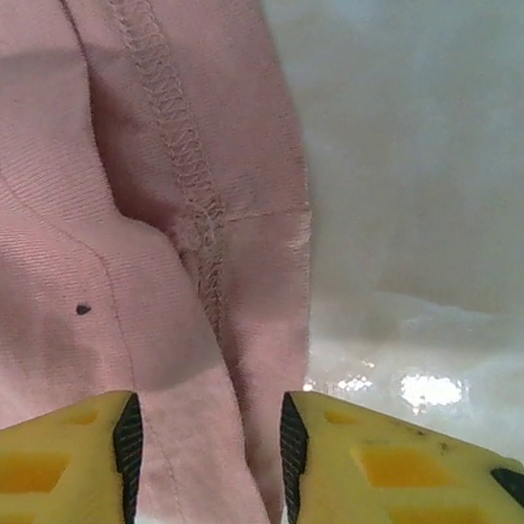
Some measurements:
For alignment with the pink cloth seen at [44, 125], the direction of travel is left.
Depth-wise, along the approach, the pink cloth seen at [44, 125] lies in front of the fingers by 0.025 meters.
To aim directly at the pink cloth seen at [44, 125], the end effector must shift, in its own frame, up.
